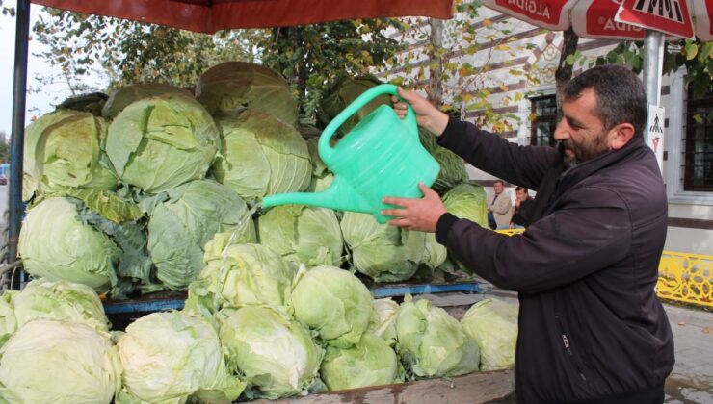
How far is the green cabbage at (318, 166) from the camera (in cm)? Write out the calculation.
Opposite edges: (317, 137), (319, 191)
Real size: about 33.3 cm
Apparent size = sqrt((319 - 317)^2 + (191 - 137)^2) = 54 px
Focal length: about 560 px
Depth = focal length * real size / apparent size = 560 * 33.3 / 54 = 345.3 cm
